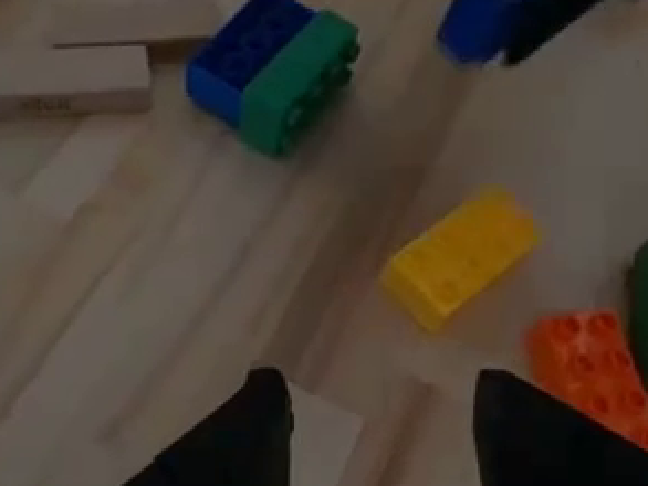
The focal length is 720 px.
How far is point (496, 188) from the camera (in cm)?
30.5
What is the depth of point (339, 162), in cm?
32.1
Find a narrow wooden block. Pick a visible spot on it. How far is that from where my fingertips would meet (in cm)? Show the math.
Where the fingertips would meet: pixel (392, 412), depth ≈ 11.0 cm
Narrow wooden block: pixel (27, 82), depth ≈ 29.1 cm
Ahead = object depth − fingertip depth = 29.1 − 11.0 = 18.1 cm
Right of the fingertips ≈ -13.2 cm
Down from the fingertips ≈ -10.2 cm
Distance = √(ahead² + right² + down²) = √(18.1² + (-13.2)² + (-10.2)²) = 24.6 cm
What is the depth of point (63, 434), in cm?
24.5
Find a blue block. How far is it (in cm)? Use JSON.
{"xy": [273, 16], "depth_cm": 32.1}
